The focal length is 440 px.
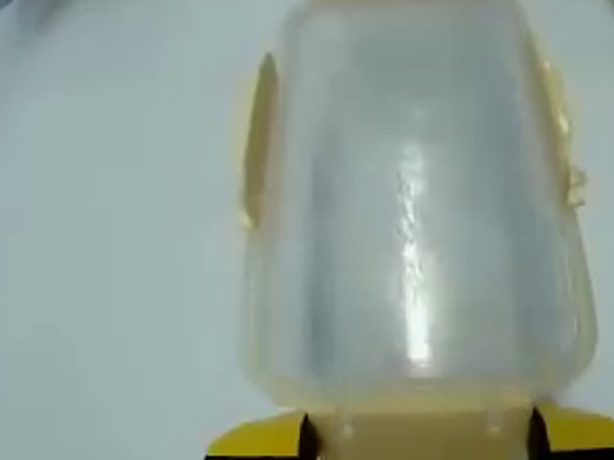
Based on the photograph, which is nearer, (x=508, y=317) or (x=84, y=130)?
(x=508, y=317)

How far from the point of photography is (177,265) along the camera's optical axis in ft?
0.83

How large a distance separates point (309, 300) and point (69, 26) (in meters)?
0.46

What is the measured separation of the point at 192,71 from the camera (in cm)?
32.1

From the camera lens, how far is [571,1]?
0.849ft

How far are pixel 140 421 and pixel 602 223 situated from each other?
0.28 metres

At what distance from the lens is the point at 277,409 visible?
20.6 cm

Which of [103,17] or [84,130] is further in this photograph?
[103,17]

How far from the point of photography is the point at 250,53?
1.021ft

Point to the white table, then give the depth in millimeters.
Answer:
[55,248], 290 millimeters

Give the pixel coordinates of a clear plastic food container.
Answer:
[419, 186]

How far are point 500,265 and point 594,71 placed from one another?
167 mm

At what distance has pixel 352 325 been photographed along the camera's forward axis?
0.18m

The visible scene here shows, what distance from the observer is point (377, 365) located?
0.17m

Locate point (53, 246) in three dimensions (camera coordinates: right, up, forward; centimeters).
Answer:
(-19.3, -1.4, 29.2)

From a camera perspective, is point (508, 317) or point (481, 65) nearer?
point (508, 317)

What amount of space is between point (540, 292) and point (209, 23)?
0.33 metres

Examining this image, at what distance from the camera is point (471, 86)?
214 mm

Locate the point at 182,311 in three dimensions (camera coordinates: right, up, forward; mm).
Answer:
(-72, -45, 241)
